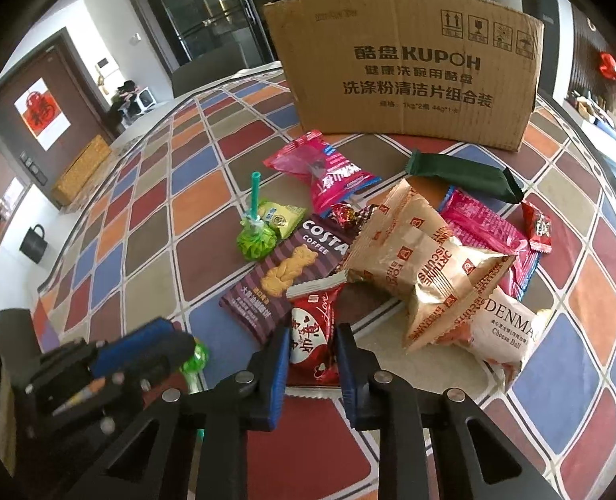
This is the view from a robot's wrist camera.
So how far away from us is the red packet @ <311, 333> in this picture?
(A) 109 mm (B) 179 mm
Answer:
A
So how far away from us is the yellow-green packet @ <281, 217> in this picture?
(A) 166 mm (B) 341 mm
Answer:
A
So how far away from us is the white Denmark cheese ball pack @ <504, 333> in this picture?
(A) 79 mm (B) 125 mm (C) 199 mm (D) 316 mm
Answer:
A
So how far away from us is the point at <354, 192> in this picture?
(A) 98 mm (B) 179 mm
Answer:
B
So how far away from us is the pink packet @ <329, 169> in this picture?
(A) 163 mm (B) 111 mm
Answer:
A
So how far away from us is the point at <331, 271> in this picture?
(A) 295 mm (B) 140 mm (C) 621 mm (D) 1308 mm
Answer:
B
